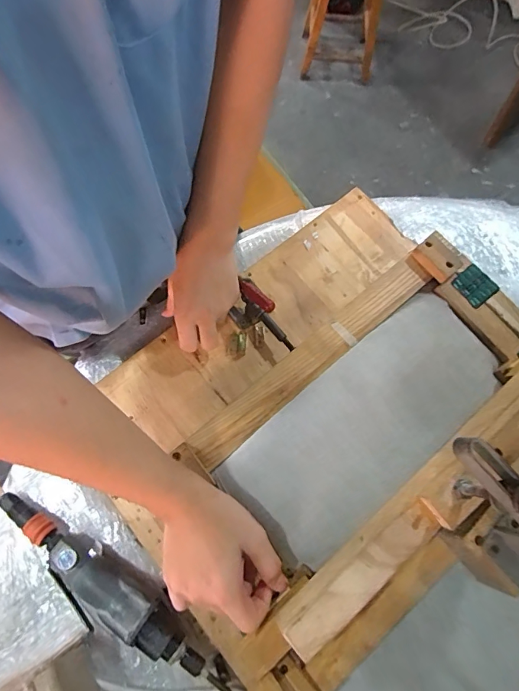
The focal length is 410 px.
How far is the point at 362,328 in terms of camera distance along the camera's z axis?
0.522 meters

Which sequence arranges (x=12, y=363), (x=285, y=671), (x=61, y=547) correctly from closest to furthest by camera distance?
1. (x=12, y=363)
2. (x=285, y=671)
3. (x=61, y=547)

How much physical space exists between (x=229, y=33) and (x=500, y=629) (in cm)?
65.5

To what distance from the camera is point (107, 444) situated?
330 mm

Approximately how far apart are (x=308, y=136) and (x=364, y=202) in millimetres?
1254

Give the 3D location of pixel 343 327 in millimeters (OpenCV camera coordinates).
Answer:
(104, -22, 515)

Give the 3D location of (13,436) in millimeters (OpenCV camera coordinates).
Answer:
(-168, 62, 284)

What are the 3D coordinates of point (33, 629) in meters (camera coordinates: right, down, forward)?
(-0.251, 0.315, 0.460)

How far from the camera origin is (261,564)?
0.400m

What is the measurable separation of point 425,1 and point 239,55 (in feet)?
7.960

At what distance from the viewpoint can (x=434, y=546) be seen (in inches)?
17.38

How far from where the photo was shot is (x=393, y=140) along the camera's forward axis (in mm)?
1718

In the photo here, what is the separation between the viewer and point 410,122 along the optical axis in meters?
1.747

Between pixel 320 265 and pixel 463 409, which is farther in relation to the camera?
pixel 320 265

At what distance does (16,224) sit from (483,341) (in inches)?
20.27

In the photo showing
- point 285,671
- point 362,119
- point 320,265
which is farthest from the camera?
point 362,119

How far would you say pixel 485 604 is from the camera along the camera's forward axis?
480 millimetres

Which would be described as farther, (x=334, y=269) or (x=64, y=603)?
(x=334, y=269)

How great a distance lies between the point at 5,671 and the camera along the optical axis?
0.449 meters

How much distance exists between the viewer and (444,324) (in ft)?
1.701

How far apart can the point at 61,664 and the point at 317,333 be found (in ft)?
1.417

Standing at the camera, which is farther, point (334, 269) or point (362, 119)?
point (362, 119)

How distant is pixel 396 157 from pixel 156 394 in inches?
62.58
